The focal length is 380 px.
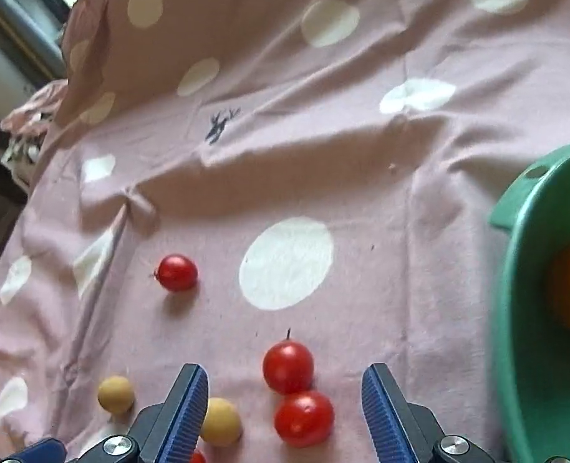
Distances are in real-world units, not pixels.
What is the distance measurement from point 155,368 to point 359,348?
0.146 meters

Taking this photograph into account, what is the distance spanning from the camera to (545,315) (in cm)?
15.2

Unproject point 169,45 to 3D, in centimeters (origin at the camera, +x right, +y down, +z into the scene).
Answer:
(-17.2, -28.5, 51.8)

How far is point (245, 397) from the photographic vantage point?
0.690ft

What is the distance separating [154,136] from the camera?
447 mm

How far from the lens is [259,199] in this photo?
0.967ft

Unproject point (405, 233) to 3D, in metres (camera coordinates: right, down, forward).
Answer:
(0.070, 0.000, 0.217)

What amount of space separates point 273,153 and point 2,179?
52.59 inches

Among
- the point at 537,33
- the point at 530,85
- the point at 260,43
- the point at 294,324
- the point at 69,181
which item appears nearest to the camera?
the point at 294,324

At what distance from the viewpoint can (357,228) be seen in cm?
24.8

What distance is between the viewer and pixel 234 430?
0.615ft

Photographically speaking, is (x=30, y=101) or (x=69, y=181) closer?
(x=69, y=181)

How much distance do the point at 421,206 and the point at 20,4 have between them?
55.03 inches

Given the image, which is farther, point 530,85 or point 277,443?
point 530,85

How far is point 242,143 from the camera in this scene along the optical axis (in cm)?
31.3

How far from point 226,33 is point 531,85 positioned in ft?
1.290

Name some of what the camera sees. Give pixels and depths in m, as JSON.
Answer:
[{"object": "green bowl", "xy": [524, 194], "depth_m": 0.133}]

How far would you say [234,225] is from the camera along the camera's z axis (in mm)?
299
